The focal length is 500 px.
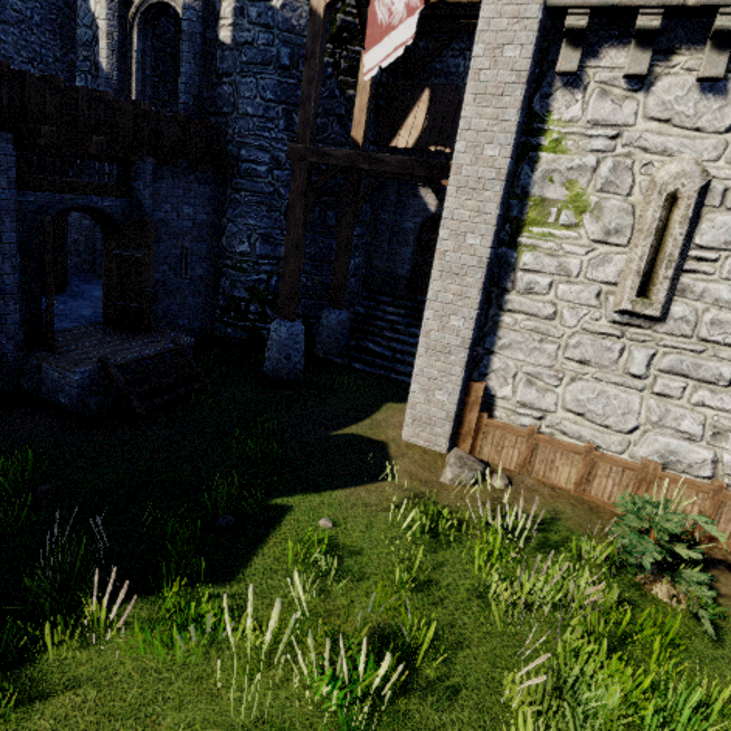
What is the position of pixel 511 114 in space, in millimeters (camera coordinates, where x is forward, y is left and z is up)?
(7993, -2392, 4143)

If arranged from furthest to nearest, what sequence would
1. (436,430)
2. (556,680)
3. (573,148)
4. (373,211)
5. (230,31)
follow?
1. (373,211)
2. (230,31)
3. (436,430)
4. (573,148)
5. (556,680)

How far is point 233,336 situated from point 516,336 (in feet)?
28.2

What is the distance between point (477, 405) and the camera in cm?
962

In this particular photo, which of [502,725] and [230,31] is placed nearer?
[502,725]

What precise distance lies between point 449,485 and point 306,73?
29.1 ft

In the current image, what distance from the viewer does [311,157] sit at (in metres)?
10.7

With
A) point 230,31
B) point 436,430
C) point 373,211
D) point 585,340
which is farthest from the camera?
point 373,211

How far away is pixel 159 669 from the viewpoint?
4.87 m

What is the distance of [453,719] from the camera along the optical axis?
4887 mm

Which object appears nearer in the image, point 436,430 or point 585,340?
point 585,340

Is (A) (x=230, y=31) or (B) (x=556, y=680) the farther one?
(A) (x=230, y=31)

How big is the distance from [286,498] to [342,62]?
1136 cm

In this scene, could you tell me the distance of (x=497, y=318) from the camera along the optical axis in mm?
9387

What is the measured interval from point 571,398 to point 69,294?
1328 centimetres

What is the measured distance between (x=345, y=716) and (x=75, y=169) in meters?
15.2

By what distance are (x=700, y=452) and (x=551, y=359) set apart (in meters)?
2.82

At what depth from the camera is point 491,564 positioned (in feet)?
23.2

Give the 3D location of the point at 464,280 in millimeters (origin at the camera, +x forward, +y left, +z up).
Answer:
(8952, -1793, 1564)

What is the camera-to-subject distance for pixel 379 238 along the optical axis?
16.0 meters

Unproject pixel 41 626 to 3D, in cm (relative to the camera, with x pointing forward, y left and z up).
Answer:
(509, 327, -261)

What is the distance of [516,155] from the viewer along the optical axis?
333 inches

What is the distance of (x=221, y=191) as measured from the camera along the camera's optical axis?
13.5 metres
